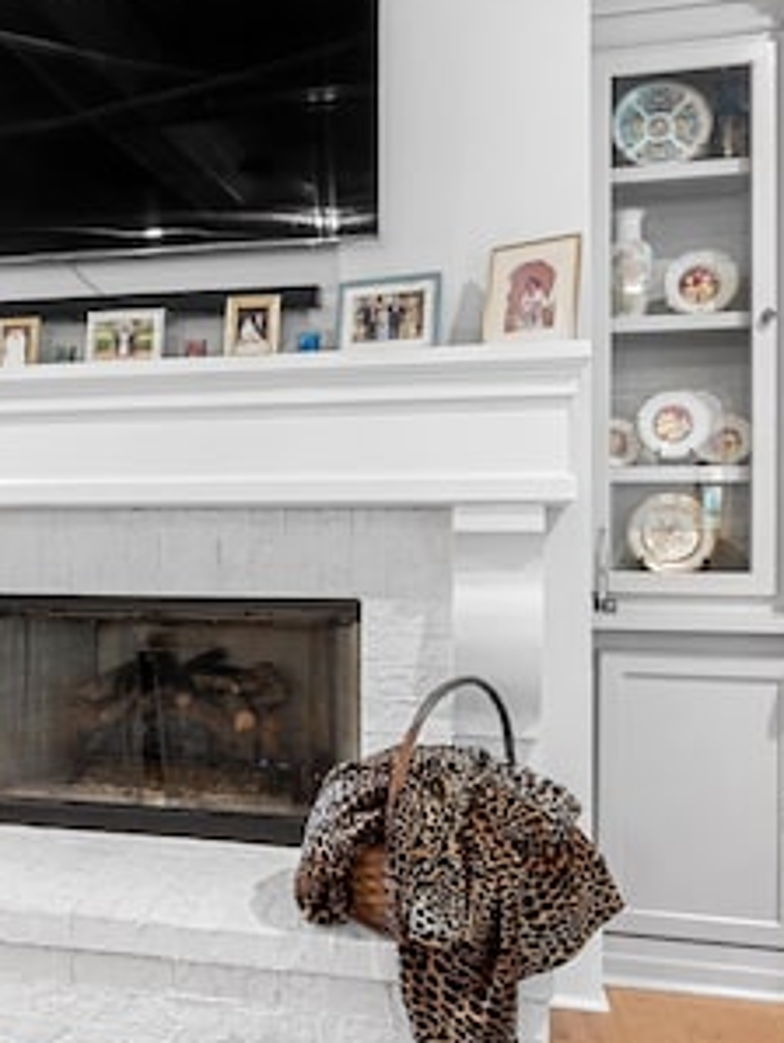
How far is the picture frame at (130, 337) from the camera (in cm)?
256.8
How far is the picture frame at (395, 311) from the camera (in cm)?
243.2
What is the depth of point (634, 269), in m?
2.734
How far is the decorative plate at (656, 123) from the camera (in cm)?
268.6
